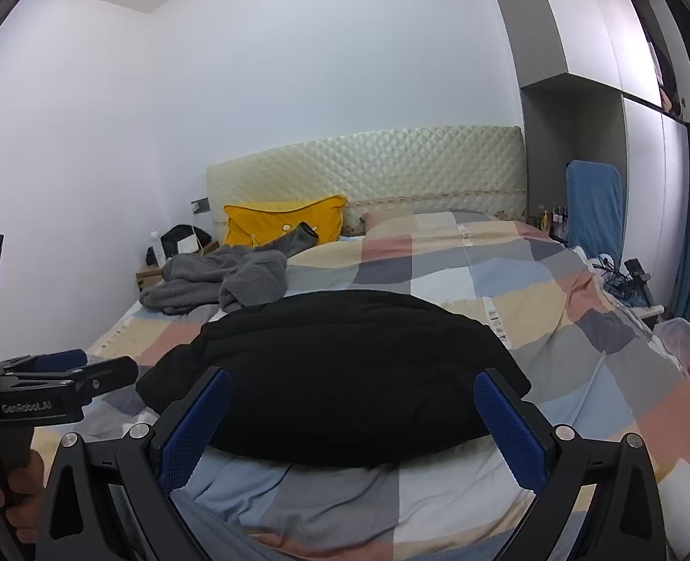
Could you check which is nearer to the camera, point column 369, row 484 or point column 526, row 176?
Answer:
point column 369, row 484
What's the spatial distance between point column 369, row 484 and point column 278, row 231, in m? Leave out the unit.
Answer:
1.251
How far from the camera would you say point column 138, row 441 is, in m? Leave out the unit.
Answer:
0.062
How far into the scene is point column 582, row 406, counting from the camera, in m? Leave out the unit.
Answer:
0.321
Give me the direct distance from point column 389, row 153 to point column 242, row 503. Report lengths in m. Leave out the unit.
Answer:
1.446
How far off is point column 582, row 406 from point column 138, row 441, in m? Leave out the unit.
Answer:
0.541
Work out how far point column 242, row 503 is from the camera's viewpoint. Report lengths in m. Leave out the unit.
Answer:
0.289
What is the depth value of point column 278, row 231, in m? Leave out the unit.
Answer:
1.393
